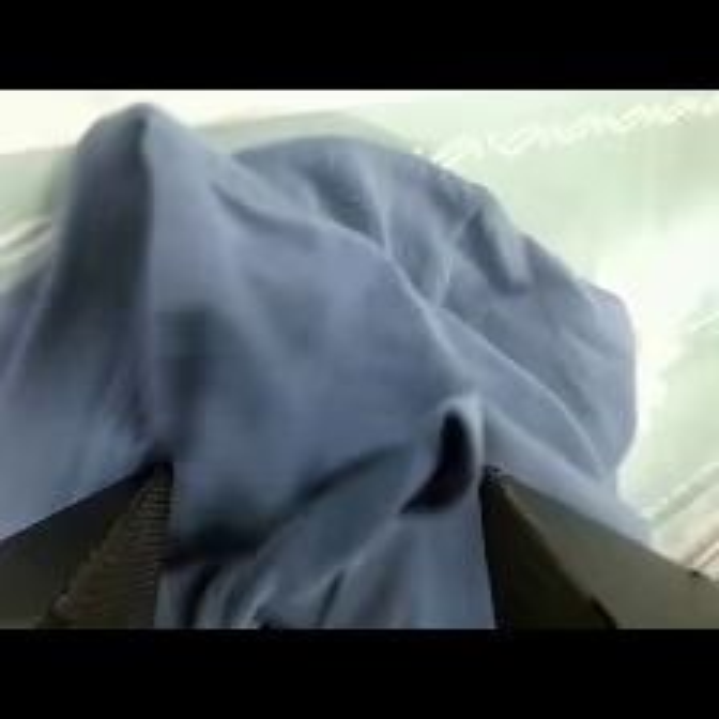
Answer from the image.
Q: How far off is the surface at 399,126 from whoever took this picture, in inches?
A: Around 9.3 in.
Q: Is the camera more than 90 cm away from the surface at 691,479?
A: no
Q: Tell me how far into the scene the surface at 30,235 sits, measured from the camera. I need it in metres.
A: Maybe 0.175 m.
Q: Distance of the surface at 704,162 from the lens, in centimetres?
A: It's roughly 36.2 cm from the lens.
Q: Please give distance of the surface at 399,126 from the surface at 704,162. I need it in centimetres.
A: About 20.0 cm, straight-line.
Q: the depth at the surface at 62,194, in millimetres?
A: Depth: 177 mm.
